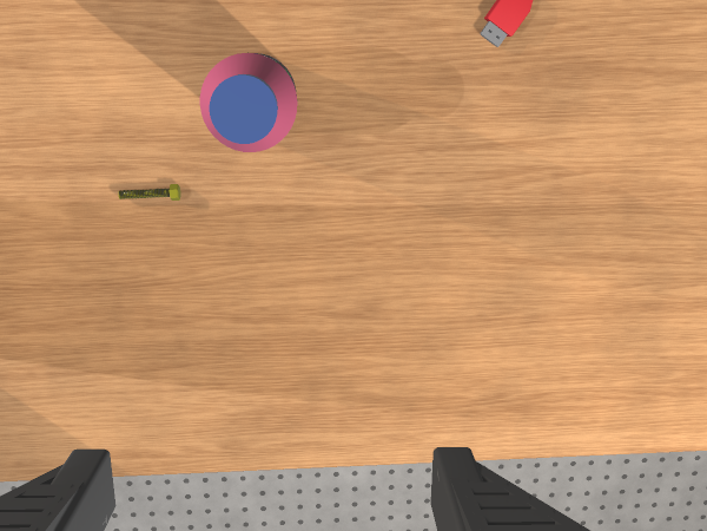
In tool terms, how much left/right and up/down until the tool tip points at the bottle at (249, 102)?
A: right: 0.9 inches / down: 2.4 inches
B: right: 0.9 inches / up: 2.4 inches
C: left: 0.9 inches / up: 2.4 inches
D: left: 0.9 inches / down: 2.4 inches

C: left: 0.9 inches / up: 2.4 inches

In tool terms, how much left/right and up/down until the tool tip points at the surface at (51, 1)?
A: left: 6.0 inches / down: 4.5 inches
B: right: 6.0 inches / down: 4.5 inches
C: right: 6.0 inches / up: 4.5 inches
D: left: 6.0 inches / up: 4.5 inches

D: left: 6.0 inches / up: 4.5 inches

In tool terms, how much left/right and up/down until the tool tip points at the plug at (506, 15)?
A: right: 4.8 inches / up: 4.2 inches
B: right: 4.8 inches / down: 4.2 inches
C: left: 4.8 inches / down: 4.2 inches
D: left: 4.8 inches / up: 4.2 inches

A: right: 4.8 inches / up: 4.2 inches

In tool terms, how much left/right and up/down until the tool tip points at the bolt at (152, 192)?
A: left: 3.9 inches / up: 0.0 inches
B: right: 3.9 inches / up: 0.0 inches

A: left: 3.9 inches / up: 0.0 inches

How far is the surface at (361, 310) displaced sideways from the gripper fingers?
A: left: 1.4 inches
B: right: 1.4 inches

B: right: 1.4 inches

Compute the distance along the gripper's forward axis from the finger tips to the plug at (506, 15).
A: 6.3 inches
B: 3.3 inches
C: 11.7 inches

C: 11.7 inches

